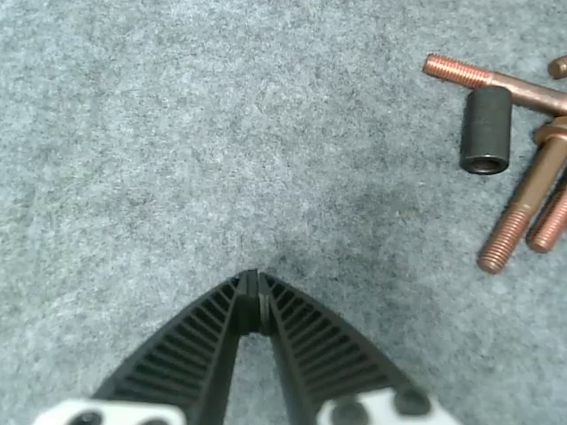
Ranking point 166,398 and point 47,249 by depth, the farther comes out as point 47,249.
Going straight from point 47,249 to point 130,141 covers 5 cm.
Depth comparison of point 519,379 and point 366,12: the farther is point 366,12.
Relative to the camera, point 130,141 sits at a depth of 15 cm.
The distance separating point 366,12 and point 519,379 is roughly 15 cm.
